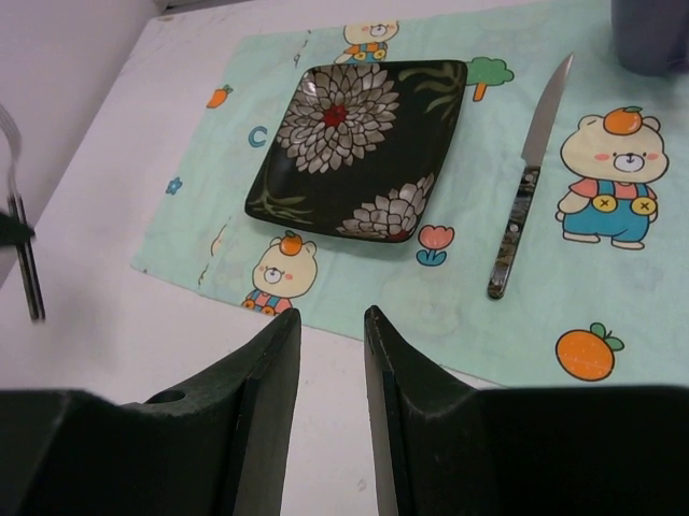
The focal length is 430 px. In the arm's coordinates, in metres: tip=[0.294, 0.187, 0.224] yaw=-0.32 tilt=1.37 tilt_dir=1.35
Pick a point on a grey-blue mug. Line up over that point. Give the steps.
Grey-blue mug: pixel (651, 33)
Going straight down, the gripper lands at: (454, 400)
Gap right in the picture: about 0.181 m
Gap up in the picture: about 0.230 m
Picture right, in the arm's axes = (cos(yaw), sin(yaw)) = (cos(-0.32), sin(-0.32)) = (0.949, -0.315)
Picture up, in the arm's axes = (-sin(yaw), cos(yaw)) = (0.315, 0.949)
Move = gap right * picture right + gap up * picture up = 0.181 * (0.949, -0.315) + 0.230 * (0.315, 0.949) = (0.244, 0.161) m
New position = tip + move = (0.294, 0.187) + (0.244, 0.161) = (0.538, 0.348) m
Length of the move = sqrt(0.244^2 + 0.161^2) = 0.292 m
Lined up already (within 0.02 m)? 0.292 >= 0.02, so no
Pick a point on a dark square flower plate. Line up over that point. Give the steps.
Dark square flower plate: pixel (361, 149)
Going straight down, the gripper lands at: (454, 400)
Gap right in the picture: about -0.059 m
Gap up in the picture: about 0.242 m
Picture right, in the arm's axes = (cos(yaw), sin(yaw)) = (cos(-0.32), sin(-0.32)) = (0.949, -0.315)
Picture up, in the arm's axes = (-sin(yaw), cos(yaw)) = (0.315, 0.949)
Move = gap right * picture right + gap up * picture up = -0.059 * (0.949, -0.315) + 0.242 * (0.315, 0.949) = (0.020, 0.248) m
New position = tip + move = (0.294, 0.187) + (0.020, 0.248) = (0.314, 0.435) m
Length of the move = sqrt(0.020^2 + 0.248^2) = 0.249 m
Lined up already (within 0.02 m)? 0.249 >= 0.02, so no
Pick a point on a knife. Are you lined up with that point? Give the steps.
Knife: pixel (526, 183)
Going straight down, the gripper lands at: (454, 400)
Gap right in the picture: about 0.081 m
Gap up in the picture: about 0.163 m
Picture right, in the arm's axes = (cos(yaw), sin(yaw)) = (cos(-0.32), sin(-0.32)) = (0.949, -0.315)
Picture up, in the arm's axes = (-sin(yaw), cos(yaw)) = (0.315, 0.949)
Move = gap right * picture right + gap up * picture up = 0.081 * (0.949, -0.315) + 0.163 * (0.315, 0.949) = (0.128, 0.129) m
New position = tip + move = (0.294, 0.187) + (0.128, 0.129) = (0.422, 0.316) m
Length of the move = sqrt(0.128^2 + 0.129^2) = 0.182 m
Lined up (within 0.02 m)? 0.182 >= 0.02, so no
